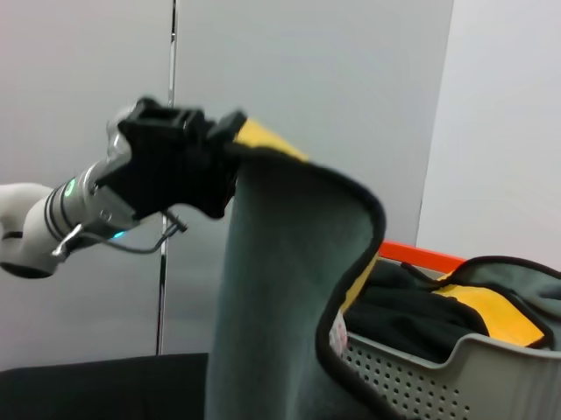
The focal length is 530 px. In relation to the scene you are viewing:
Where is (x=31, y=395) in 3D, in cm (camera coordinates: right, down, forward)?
(-30.6, 22.1, 64.3)

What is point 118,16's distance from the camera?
2.160 feet

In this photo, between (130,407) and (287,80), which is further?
(287,80)

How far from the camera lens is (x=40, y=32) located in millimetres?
641

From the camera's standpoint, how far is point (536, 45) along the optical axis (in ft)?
2.14

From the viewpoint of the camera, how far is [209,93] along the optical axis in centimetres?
70.6

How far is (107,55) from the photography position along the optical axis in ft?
2.18

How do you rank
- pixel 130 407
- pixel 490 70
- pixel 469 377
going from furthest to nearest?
pixel 490 70
pixel 130 407
pixel 469 377

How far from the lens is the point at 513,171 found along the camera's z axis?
0.68m

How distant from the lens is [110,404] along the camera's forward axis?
63.5 centimetres

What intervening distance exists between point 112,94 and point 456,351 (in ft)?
1.66

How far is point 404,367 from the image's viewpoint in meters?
0.46

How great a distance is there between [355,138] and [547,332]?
14.45 inches

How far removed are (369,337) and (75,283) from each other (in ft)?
1.37

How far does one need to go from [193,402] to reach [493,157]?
497 mm

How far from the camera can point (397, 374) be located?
18.40 inches

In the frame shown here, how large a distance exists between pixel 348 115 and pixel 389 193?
0.455ft

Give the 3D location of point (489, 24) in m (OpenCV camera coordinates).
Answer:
(0.273, -0.252, 0.720)

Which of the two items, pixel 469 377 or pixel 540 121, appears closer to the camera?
pixel 469 377

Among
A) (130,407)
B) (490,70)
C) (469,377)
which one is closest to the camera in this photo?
(469,377)

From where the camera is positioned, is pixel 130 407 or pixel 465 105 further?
pixel 465 105

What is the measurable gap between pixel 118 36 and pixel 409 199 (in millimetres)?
475

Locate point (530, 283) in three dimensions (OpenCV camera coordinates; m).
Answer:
(0.279, 0.083, 0.612)
